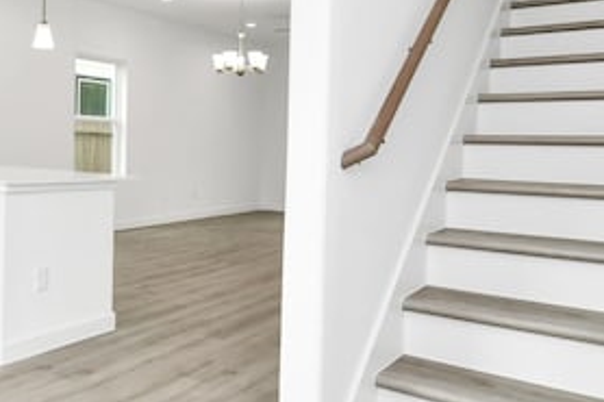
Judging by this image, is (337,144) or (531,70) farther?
(531,70)

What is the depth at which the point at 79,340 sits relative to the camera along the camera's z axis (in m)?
3.52

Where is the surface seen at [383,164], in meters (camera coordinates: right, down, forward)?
(0.25, -0.13, 2.13)

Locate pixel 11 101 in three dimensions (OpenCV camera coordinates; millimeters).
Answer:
(-3126, -1069, 6219)

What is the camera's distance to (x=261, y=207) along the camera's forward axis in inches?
435

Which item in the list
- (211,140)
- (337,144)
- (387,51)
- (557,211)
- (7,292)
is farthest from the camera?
(211,140)

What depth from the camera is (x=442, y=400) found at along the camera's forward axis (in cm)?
205

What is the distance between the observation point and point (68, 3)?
673cm

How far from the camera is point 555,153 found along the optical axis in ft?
9.05

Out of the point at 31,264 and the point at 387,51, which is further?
the point at 31,264

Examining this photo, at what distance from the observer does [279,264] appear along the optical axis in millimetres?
6112

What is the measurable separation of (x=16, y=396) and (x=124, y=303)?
171 centimetres

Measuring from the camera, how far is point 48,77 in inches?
261

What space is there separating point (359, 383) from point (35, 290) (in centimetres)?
202

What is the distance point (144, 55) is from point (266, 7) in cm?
174

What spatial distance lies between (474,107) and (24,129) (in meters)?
5.09

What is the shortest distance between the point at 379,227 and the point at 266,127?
895cm

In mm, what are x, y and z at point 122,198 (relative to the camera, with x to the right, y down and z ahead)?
(-2345, -25, 7881)

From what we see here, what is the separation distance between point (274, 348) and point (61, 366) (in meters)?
1.18

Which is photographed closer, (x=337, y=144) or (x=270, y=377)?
(x=337, y=144)

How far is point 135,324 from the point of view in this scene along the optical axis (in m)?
3.92

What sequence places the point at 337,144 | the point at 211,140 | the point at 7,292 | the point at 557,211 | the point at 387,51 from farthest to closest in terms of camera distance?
the point at 211,140 > the point at 7,292 > the point at 557,211 > the point at 387,51 > the point at 337,144

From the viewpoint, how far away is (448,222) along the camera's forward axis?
2.73 meters
